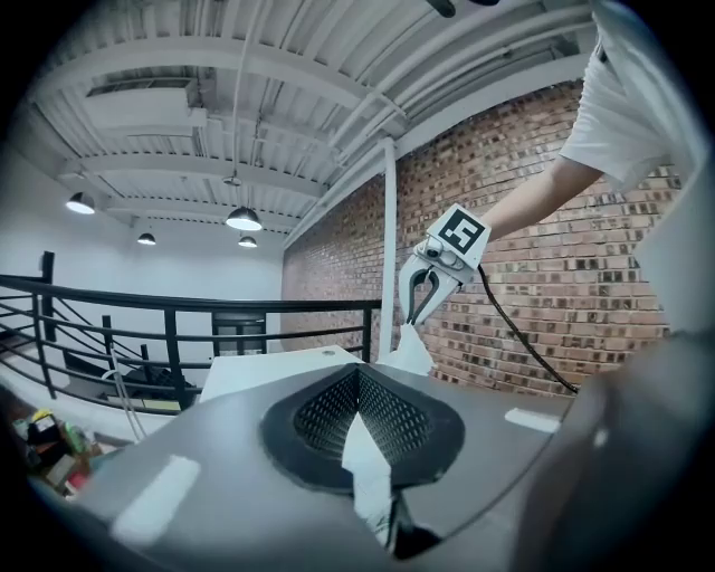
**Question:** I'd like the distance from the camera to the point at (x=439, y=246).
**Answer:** 9 inches.

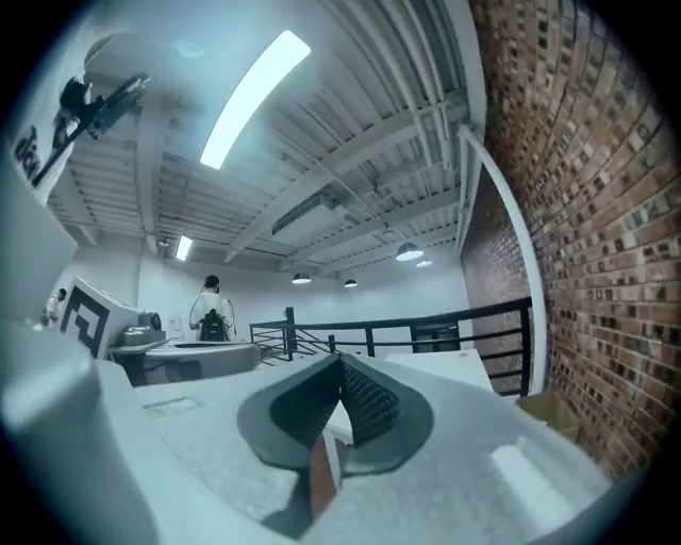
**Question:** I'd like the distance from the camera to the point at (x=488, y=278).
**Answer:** 87 inches.

